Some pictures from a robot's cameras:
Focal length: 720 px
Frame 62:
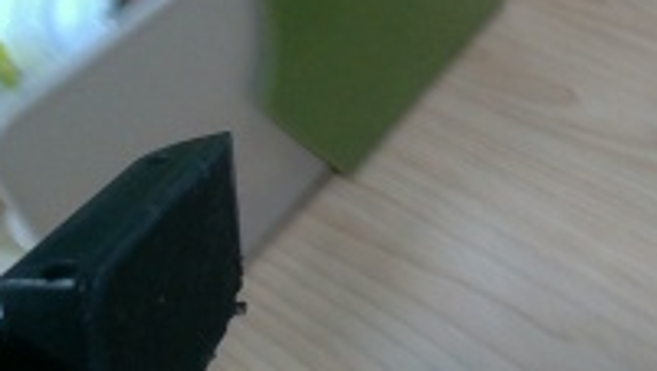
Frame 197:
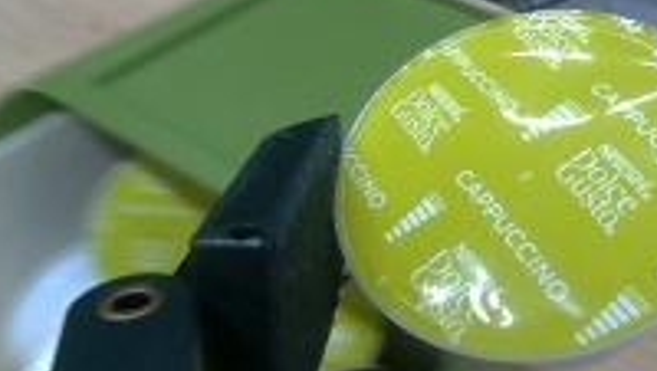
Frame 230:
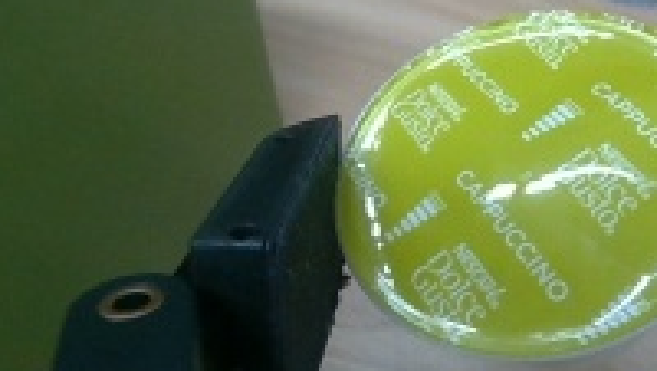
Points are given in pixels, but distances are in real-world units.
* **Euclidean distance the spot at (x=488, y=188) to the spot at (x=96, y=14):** 3.3 inches
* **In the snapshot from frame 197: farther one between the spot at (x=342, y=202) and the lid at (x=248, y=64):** the lid at (x=248, y=64)
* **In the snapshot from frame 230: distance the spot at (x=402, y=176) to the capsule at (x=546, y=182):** 0.7 inches
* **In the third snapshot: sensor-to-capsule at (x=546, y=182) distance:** 3.2 inches
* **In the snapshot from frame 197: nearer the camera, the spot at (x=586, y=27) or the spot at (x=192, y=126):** the spot at (x=586, y=27)
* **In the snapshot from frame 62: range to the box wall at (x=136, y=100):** 7.2 inches
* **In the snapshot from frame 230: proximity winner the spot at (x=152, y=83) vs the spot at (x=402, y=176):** the spot at (x=402, y=176)
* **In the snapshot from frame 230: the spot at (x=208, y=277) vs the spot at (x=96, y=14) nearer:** the spot at (x=208, y=277)
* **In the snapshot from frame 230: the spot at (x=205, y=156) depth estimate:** 6.9 inches
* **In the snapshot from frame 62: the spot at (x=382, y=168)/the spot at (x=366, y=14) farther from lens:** the spot at (x=382, y=168)
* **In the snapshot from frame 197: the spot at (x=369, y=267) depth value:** 3.5 inches
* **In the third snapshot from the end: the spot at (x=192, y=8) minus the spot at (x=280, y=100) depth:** -1.6 inches
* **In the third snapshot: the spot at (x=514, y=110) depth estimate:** 3.4 inches
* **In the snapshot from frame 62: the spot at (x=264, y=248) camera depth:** 10.3 inches
